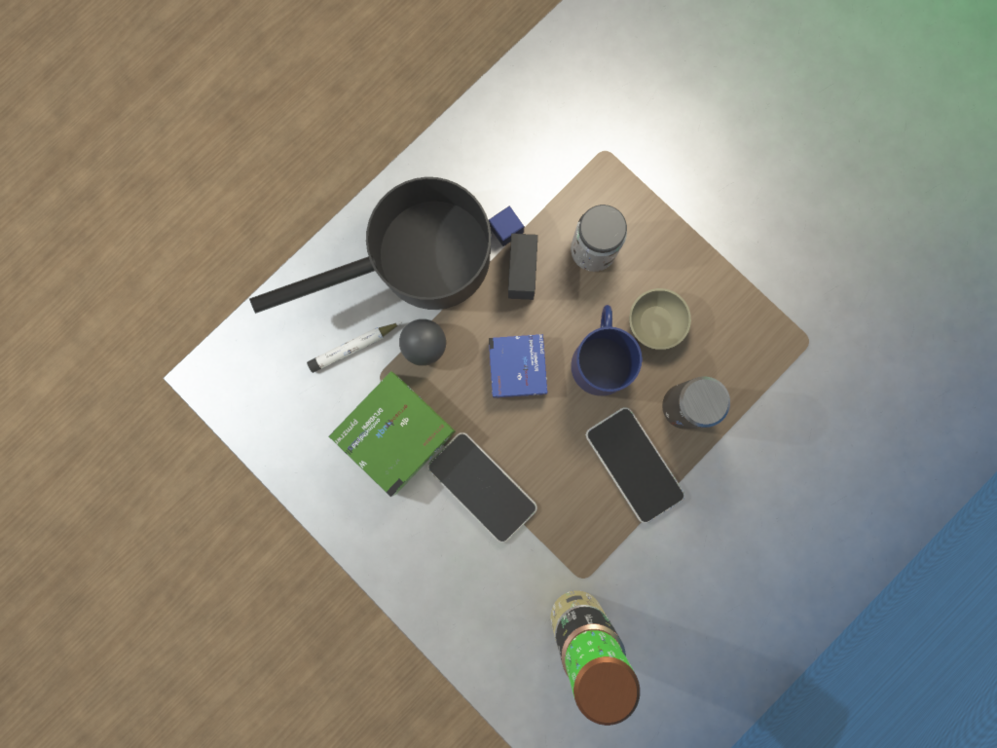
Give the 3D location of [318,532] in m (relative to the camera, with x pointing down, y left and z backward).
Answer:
(0.227, 0.257, -1.139)

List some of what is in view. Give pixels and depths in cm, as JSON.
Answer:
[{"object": "ball", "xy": [423, 342], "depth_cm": 109.3}, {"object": "phone", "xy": [482, 487], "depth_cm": 113.2}]

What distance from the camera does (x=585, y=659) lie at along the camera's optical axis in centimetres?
80.3

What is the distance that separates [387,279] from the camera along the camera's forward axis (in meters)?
1.165

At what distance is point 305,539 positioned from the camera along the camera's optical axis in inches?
76.34

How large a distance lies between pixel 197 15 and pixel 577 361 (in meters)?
1.623

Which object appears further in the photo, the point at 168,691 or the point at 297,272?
the point at 168,691

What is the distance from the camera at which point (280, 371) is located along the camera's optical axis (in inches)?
45.67

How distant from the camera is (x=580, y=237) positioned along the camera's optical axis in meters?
1.057

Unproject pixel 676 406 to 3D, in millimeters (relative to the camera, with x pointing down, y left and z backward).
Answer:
(43, -235, -1051)

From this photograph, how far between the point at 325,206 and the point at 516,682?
1.323m

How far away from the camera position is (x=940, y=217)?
117.1 centimetres

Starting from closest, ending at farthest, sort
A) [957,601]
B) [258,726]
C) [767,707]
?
[957,601] < [767,707] < [258,726]

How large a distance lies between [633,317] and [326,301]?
0.448 meters

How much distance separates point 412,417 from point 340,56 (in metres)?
1.324

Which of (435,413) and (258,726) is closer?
(435,413)

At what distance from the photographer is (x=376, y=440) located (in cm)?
109.7

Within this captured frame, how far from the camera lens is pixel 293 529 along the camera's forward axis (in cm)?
194.2
